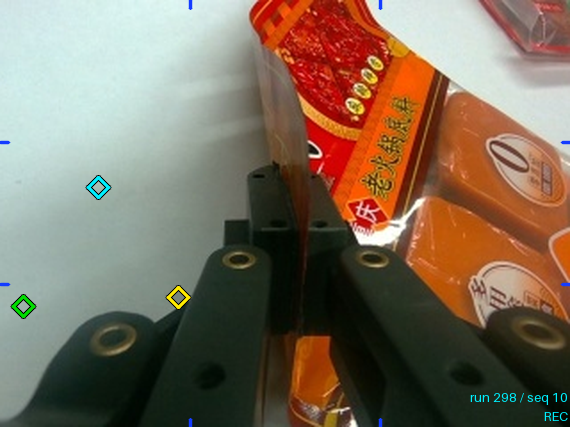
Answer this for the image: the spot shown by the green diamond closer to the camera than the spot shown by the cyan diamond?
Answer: yes
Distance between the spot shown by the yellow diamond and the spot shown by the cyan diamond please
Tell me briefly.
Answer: Just about 4.1 cm.
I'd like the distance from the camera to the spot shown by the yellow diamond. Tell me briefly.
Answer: Its depth is about 10.6 cm.
